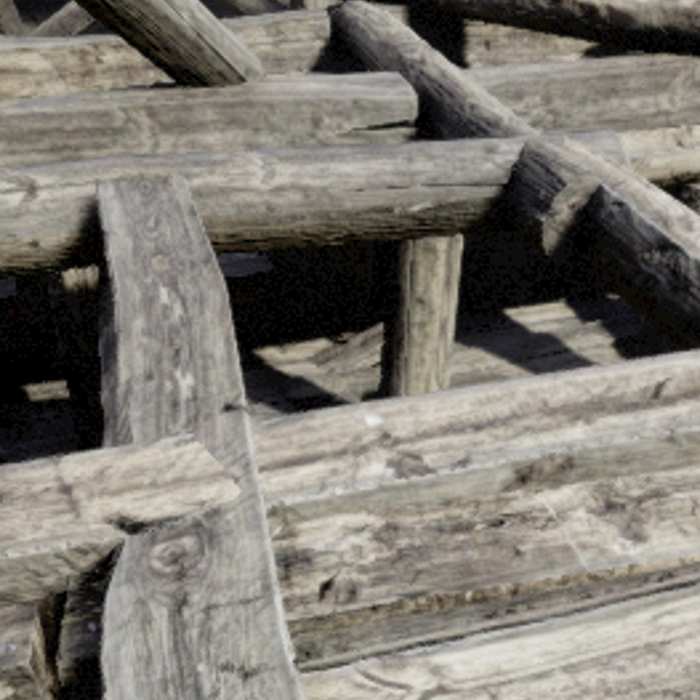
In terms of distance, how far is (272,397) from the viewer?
850 cm

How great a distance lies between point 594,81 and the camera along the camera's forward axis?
6032 mm

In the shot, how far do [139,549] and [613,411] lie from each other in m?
1.32

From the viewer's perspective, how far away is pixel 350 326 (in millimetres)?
9449

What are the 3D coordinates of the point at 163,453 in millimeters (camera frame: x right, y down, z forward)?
(-502, 300, 2377)

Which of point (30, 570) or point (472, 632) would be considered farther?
point (30, 570)

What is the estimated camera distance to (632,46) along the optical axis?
22.2 feet

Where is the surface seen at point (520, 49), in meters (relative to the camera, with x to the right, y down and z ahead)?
(1.62, -2.70, 8.41)

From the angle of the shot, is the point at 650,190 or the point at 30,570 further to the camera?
the point at 650,190

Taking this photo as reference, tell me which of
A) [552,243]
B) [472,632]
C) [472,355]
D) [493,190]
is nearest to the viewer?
[472,632]

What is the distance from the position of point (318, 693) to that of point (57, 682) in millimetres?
586

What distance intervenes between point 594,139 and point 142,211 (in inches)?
88.6

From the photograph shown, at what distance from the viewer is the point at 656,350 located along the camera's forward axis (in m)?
7.33

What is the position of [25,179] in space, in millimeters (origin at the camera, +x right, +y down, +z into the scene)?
(-1393, -694, 4080)

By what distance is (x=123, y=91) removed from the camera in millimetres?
5698

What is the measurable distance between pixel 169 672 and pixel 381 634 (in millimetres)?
501

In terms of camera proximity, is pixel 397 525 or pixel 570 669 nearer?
pixel 570 669

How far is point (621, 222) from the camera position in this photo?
12.0 feet

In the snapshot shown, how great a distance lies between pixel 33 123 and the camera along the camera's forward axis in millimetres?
5355

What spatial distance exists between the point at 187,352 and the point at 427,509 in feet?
3.38

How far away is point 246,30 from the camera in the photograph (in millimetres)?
7813

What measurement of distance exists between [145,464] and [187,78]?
12.4ft

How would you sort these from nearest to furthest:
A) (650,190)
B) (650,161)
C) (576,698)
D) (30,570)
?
(576,698)
(30,570)
(650,190)
(650,161)
